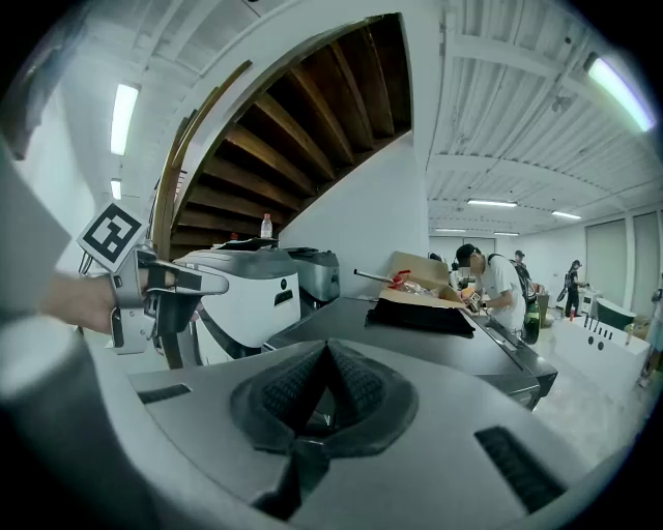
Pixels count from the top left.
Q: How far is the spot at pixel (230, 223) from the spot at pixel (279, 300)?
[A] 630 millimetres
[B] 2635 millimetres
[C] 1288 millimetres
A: C
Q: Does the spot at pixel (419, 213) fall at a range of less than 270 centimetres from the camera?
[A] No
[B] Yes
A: B
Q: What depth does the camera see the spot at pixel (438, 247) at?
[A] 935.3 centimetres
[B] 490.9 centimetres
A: B
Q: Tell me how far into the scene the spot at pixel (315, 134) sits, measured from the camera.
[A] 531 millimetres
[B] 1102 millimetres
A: B
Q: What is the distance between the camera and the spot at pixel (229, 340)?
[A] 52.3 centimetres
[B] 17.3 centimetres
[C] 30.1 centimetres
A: A
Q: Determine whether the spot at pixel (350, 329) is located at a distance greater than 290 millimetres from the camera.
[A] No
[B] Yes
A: B
